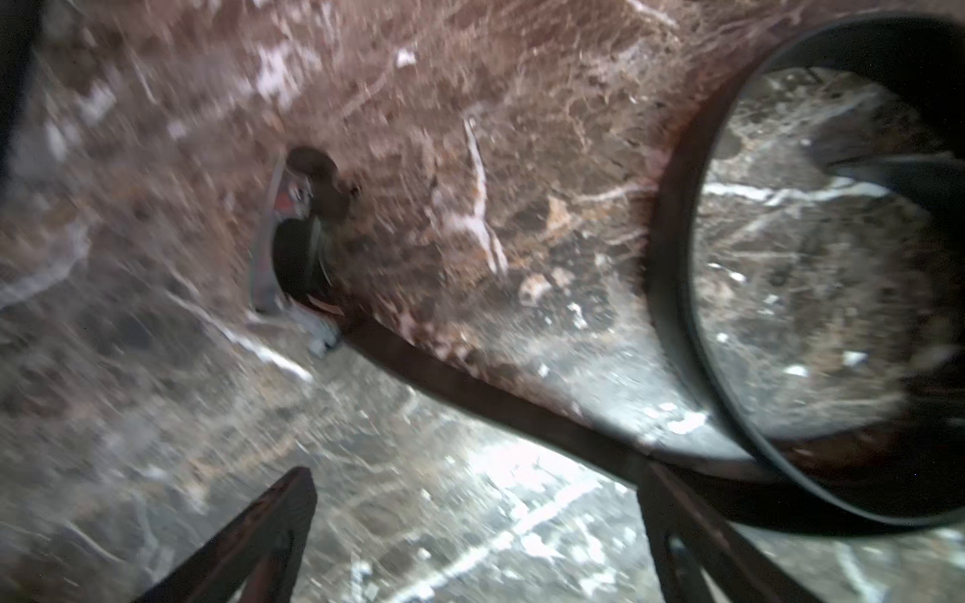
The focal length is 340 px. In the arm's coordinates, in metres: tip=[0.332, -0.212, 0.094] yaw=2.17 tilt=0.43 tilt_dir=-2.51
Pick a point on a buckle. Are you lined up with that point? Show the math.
Buckle: pixel (298, 234)
Where the gripper would land: (478, 396)
Error right in the image ≈ -0.072 m
Error up in the image ≈ 0.071 m
Image right, in the arm's axes = (cos(yaw), sin(yaw)) = (cos(2.17), sin(2.17)) = (-0.564, 0.826)
Image up, in the arm's axes = (-sin(yaw), cos(yaw)) = (-0.826, -0.564)
Move = error right · image right + error up · image up = -0.072 · (-0.564, 0.826) + 0.071 · (-0.826, -0.564) = (-0.018, -0.100) m
Target = tip + move = (0.332, -0.212) + (-0.018, -0.100) = (0.314, -0.312) m
Length of the move = √((-0.018)² + (-0.100)²) = 0.102 m
Lined up (within 0.02 m)? 0.102 ≥ 0.02, so no
